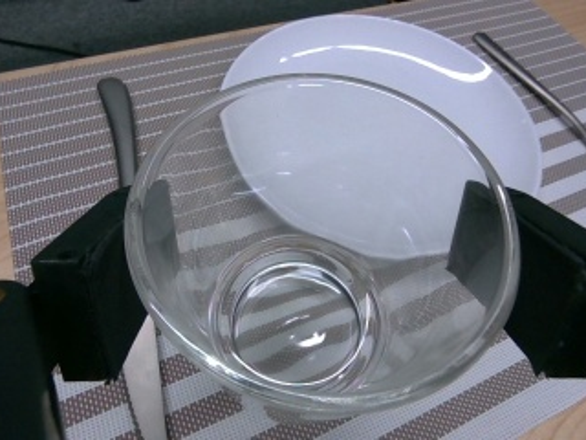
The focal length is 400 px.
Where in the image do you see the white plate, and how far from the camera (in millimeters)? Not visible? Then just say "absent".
x=416, y=83, 287 mm
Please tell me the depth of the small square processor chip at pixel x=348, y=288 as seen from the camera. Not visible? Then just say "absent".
absent
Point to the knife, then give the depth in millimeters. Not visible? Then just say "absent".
x=118, y=110, 243 mm
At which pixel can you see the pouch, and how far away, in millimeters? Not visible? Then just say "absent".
absent
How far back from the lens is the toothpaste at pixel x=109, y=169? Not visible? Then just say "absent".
absent
